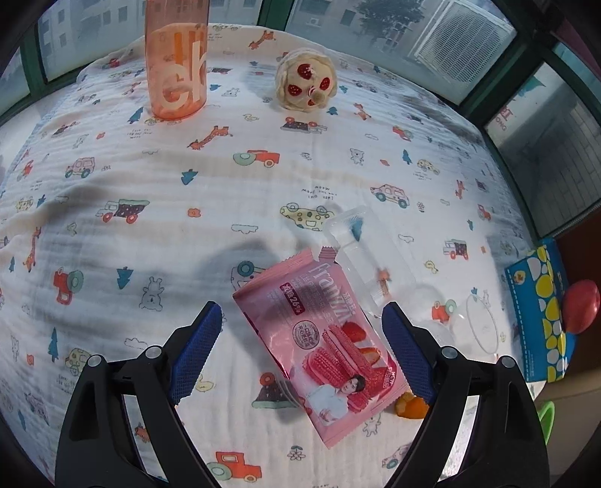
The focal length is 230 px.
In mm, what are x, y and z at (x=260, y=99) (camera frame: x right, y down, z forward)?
(-57, -194, 267)

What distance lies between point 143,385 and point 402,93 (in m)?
0.572

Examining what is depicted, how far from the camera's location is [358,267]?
0.667 ft

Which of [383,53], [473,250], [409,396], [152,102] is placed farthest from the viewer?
[383,53]

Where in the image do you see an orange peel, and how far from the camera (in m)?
(411, 407), 0.141 m

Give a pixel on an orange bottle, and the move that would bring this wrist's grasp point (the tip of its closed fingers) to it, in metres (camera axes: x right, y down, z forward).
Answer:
(177, 64), offset (-0.126, -0.214, 0.024)

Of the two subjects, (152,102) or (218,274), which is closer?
(218,274)

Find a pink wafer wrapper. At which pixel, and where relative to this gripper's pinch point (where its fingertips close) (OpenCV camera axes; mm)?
(323,345), offset (13, 30, 4)

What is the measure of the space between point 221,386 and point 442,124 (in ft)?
1.985

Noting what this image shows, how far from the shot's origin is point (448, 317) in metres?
0.208

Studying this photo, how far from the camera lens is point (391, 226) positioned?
23.4 centimetres

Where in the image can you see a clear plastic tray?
(370,255)

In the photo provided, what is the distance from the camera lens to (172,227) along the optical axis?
0.564 ft

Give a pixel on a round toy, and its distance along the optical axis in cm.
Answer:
(306,81), 22.2 cm

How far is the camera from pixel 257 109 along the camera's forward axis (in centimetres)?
25.6

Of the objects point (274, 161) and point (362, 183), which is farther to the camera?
point (362, 183)

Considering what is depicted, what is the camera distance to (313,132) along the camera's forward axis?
0.262 m

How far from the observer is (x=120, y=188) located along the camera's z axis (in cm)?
16.9

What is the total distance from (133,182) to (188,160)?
6.1 centimetres

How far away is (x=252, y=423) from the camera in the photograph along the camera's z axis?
5.04 inches

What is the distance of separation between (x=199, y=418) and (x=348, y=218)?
0.217m

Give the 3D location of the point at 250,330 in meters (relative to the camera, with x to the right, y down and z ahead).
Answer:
(-0.038, 0.064, 0.158)
